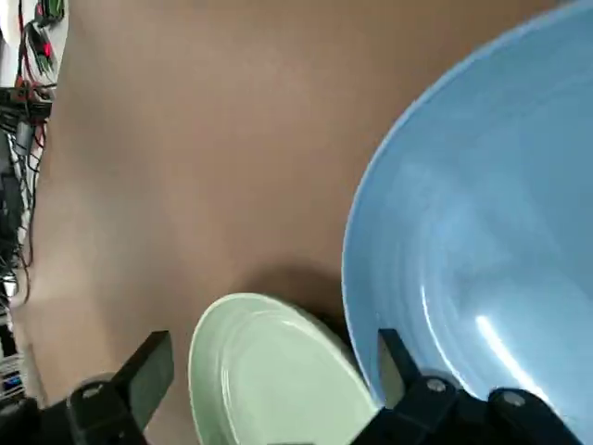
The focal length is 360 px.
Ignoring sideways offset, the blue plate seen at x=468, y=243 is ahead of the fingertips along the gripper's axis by 1.2 cm.
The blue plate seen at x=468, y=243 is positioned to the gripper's right.
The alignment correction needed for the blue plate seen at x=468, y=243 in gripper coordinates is 8.6 cm to the right and 4.5 cm up.
